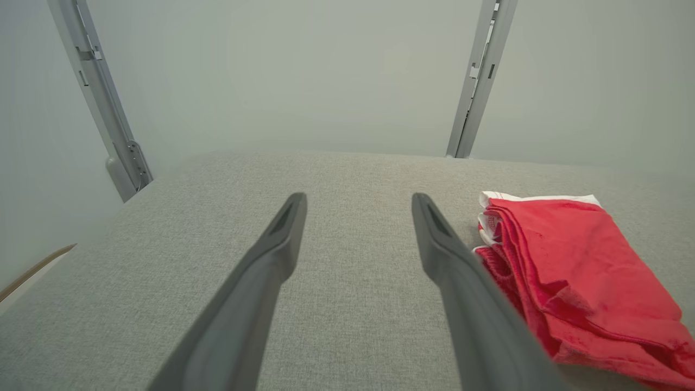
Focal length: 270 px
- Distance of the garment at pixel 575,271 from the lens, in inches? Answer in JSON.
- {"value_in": 7.8}
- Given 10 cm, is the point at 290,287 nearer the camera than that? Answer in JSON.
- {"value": false}
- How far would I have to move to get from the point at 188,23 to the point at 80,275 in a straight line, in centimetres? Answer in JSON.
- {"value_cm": 62.5}
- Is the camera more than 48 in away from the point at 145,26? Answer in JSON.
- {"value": false}
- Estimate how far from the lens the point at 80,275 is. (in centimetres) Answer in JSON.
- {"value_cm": 25.1}
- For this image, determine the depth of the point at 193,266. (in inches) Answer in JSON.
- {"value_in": 10.1}
